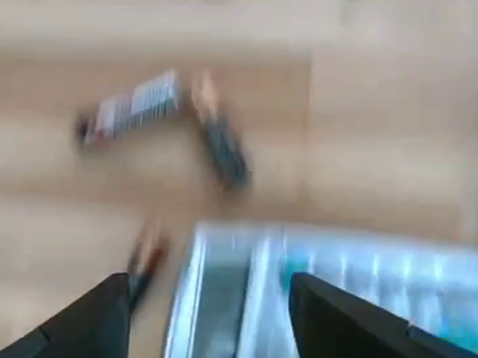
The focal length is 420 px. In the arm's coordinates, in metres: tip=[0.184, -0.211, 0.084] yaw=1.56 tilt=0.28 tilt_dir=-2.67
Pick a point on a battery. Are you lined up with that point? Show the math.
Battery: pixel (124, 113)
Spot straight below the gripper: (223, 252)
Offset right in the image ~ -0.049 m
Offset up in the image ~ 0.057 m
Image right, in the arm's axes = (cos(yaw), sin(yaw)) = (cos(1.56), sin(1.56)) = (0.011, 1.000)
Image up, in the arm's axes = (-sin(yaw), cos(yaw)) = (-1.000, 0.011)
Move = offset right * image right + offset up * image up = -0.049 * (0.011, 1.000) + 0.057 * (-1.000, 0.011) = (-0.058, -0.048) m
Target = tip + move = (0.184, -0.211) + (-0.058, -0.048) = (0.126, -0.259) m
Length of the move = sqrt((-0.058)**2 + (-0.048)**2) = 0.075 m
Lined up (within 0.02 m)? 0.075 >= 0.02, so no
